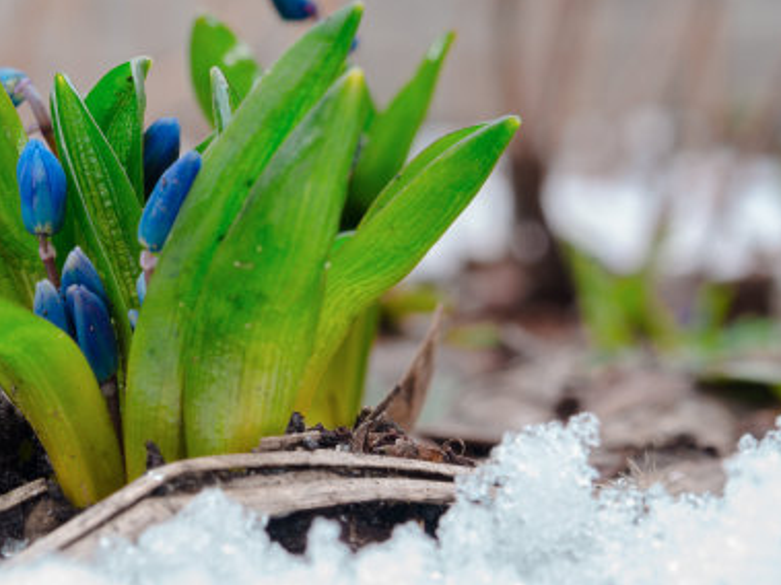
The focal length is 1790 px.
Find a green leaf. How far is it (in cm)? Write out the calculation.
Location: (211, 227)
Edges: (128, 470), (351, 5)
Size in the image = √((351 − 128)² + (470 − 5)²) = 516 px
True size ≈ 7.7 cm
Depth = focal length × true size / size in the image = 1790 × 7.7 / 516 = 26.7 cm
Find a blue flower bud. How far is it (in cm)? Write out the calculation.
Location: (167, 200)
Edges: (143, 246), (194, 151)
Size in the image = √((194 − 143)² + (246 − 151)²) = 108 px
True size ≈ 1.6 cm
Depth = focal length × true size / size in the image = 1790 × 1.6 / 108 = 26.5 cm
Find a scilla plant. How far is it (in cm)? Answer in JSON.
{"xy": [137, 246], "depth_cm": 28.7}
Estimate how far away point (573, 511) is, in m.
0.26
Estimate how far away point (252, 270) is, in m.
0.26
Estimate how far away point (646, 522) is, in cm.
26.3
